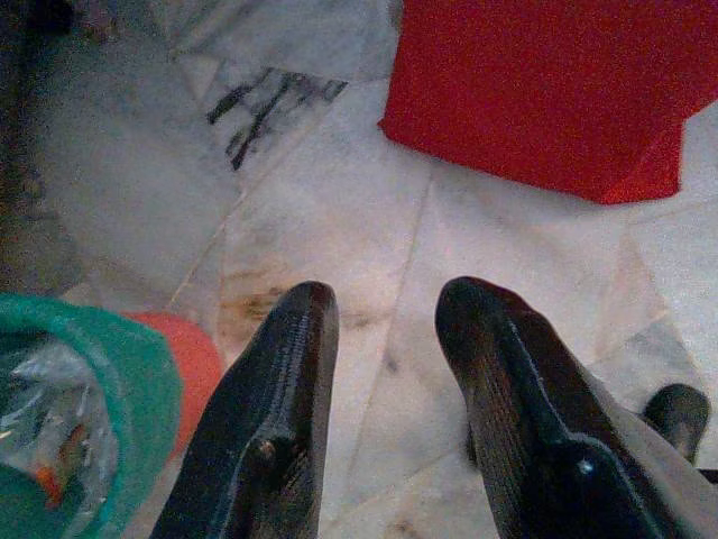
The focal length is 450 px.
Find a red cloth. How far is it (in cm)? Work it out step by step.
Pixel: (569, 96)
Edges: (388, 102), (710, 102)
Size in the image = 710 - 388 = 322 px
True size: about 33.5 cm
Depth = focal length * true size / size in the image = 450 * 33.5 / 322 = 46.8 cm
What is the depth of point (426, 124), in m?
0.563
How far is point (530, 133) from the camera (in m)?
0.507
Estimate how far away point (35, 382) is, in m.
0.446
